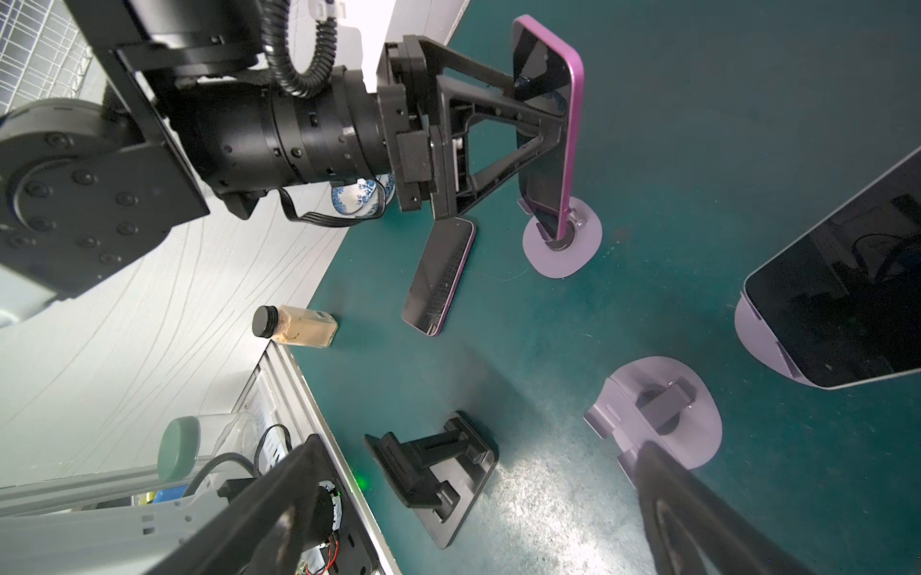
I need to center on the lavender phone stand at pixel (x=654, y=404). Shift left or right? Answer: right
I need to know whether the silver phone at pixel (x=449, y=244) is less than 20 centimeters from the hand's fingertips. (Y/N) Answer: N
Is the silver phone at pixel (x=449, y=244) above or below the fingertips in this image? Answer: above
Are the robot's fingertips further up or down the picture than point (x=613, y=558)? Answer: up
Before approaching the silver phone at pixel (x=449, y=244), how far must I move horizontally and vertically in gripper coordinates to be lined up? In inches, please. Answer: left: 1.3 inches, down: 2.6 inches
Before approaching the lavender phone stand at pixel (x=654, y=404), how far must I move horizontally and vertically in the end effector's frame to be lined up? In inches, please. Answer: right: 5.3 inches, down: 3.9 inches
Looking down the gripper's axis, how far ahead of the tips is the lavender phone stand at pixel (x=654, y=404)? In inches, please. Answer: 4.6 inches
